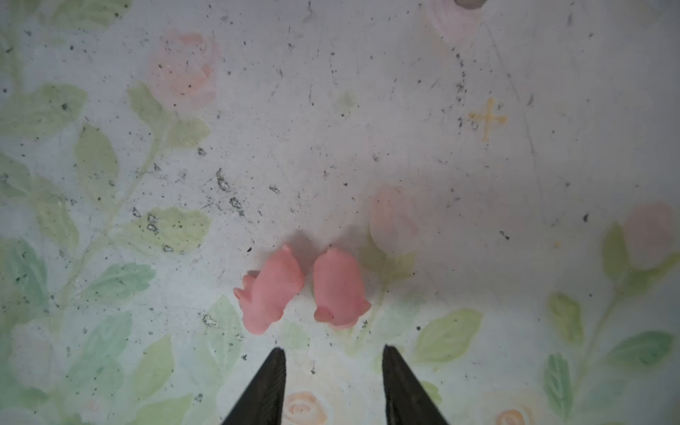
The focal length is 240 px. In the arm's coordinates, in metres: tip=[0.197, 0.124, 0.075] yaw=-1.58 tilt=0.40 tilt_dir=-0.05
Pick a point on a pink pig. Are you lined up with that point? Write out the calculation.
Pink pig: pixel (267, 291)
Going straight down, the gripper lands at: (329, 314)
Offset right in the picture ≈ -0.034 m
Offset up in the picture ≈ 0.015 m
Picture right, in the arm's axes = (cos(yaw), sin(yaw)) = (cos(-1.58), sin(-1.58)) = (-0.009, -1.000)
Picture up, in the arm's axes = (-sin(yaw), cos(yaw)) = (1.000, -0.009)
Move = offset right * picture right + offset up * picture up = -0.034 * (-0.009, -1.000) + 0.015 * (1.000, -0.009) = (0.015, 0.034) m
Target = tip + move = (0.197, 0.124) + (0.015, 0.034) = (0.212, 0.158) m
Distance to move = sqrt(0.015^2 + 0.034^2) = 0.037 m
Lined up (within 0.02 m)? 0.037 >= 0.02, so no
